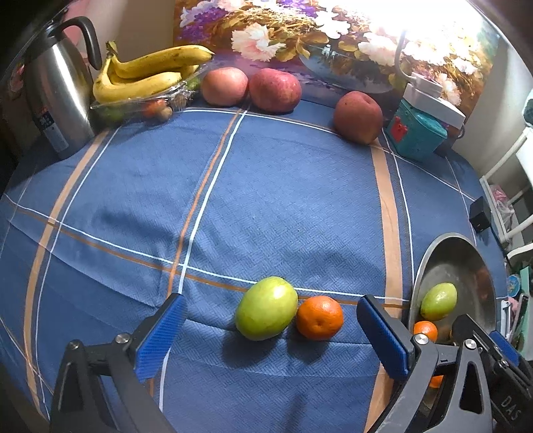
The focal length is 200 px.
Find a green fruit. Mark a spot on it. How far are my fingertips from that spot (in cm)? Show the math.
Where the fingertips would meet: pixel (269, 287), depth: about 13.1 cm
Green fruit: pixel (267, 308), depth: about 13.0 cm
Ahead = object depth - fingertip depth = 13.0 - 13.1 = -0.1 cm
Right of the fingertips: about -0.1 cm
Down from the fingertips: about 1.5 cm
Total distance = sqrt(ahead^2 + right^2 + down^2) = sqrt((-0.1)^2 + (-0.1)^2 + 1.5^2) = 1.5 cm
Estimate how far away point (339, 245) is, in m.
0.19
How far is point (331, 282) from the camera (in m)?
0.18
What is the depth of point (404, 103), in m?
0.22
